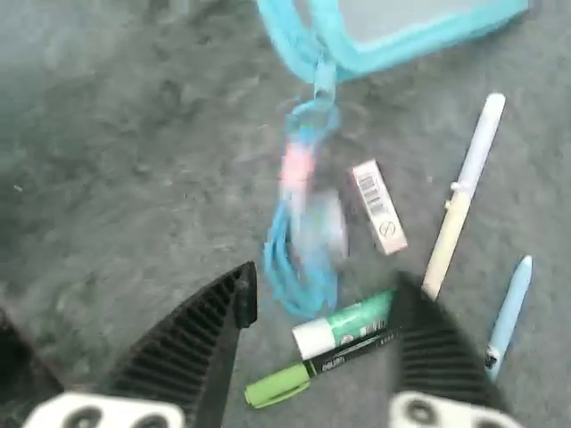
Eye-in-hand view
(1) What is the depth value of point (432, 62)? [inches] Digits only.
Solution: 10.4
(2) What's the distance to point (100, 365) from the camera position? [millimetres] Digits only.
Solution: 241
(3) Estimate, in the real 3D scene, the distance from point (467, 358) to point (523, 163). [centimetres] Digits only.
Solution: 23.4
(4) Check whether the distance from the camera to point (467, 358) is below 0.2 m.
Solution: Yes
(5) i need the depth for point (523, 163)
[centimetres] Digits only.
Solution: 27.9
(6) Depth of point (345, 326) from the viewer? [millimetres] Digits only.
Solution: 245
